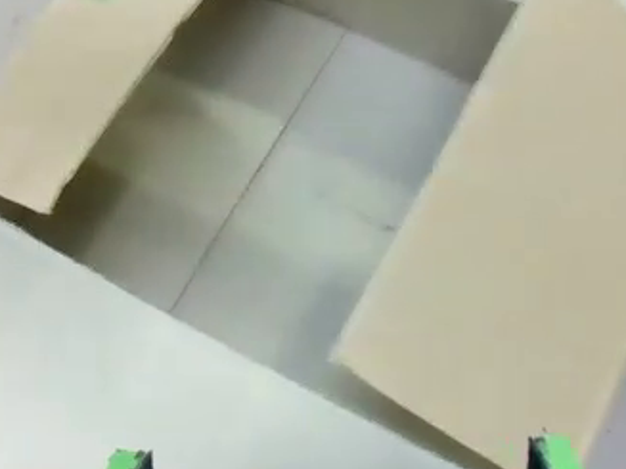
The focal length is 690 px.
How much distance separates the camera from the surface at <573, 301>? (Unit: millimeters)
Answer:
~282 millimeters
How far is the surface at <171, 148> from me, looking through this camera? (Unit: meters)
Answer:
~0.445 meters
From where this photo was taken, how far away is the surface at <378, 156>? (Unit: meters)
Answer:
~0.441 meters
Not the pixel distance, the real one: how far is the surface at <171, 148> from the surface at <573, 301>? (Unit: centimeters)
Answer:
~27.5 centimeters
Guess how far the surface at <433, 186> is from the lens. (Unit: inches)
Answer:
~10.6 inches
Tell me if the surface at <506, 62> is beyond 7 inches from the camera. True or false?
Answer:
True
